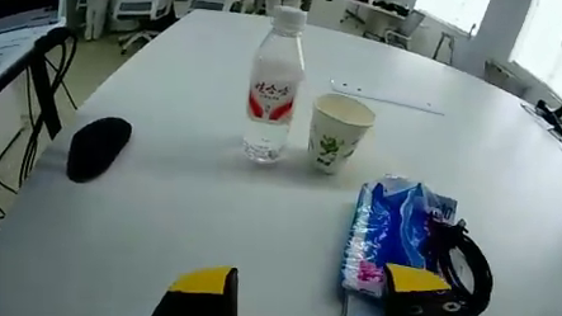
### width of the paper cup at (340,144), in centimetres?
About 5.8 centimetres, judging by the image.

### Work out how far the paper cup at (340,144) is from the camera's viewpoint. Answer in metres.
That's 0.296 metres.

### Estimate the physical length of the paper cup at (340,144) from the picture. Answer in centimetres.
About 9.0 centimetres.

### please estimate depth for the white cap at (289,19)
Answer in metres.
Close to 0.225 metres.

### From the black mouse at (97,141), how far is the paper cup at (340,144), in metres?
About 0.285 metres apart.

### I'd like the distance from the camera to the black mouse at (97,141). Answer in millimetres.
I'd say 235 millimetres.

